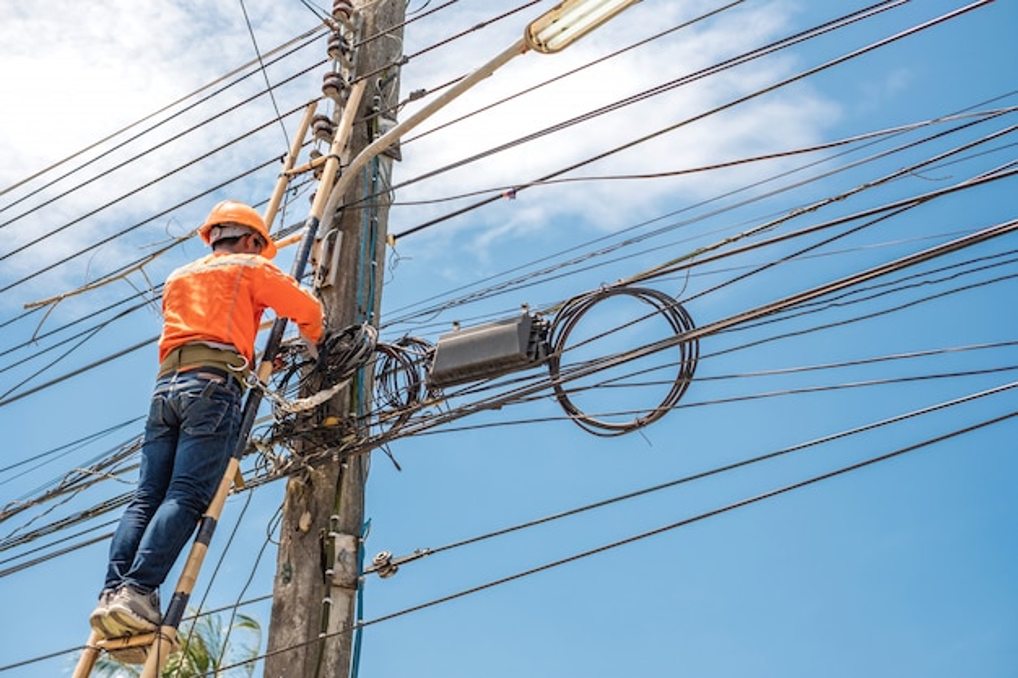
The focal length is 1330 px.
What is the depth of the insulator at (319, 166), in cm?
806.2
